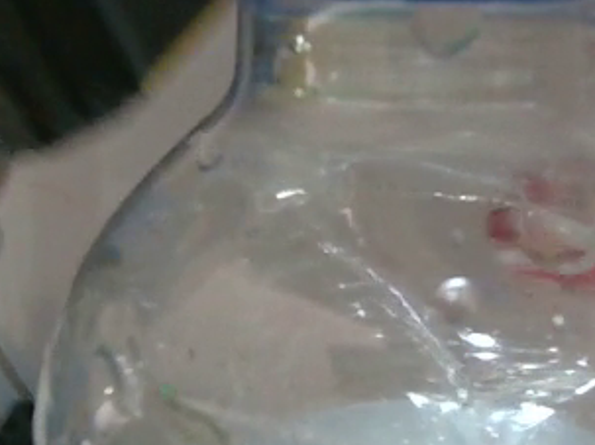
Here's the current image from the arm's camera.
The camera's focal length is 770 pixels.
ok so the surface at (x=150, y=102) and the surface at (x=529, y=130), which one is further away from the camera in this shot the surface at (x=150, y=102)
What's the range from the camera to the surface at (x=507, y=59)? 3.3in
Tell which is farther away: the surface at (x=305, y=132) or the surface at (x=16, y=287). the surface at (x=16, y=287)
Given 2.2in, is the surface at (x=256, y=126) nearer the camera than that? no
Range to the surface at (x=307, y=59)? 3.5in
Please estimate how far the surface at (x=305, y=132) lies from the surface at (x=529, y=130). 1.0in
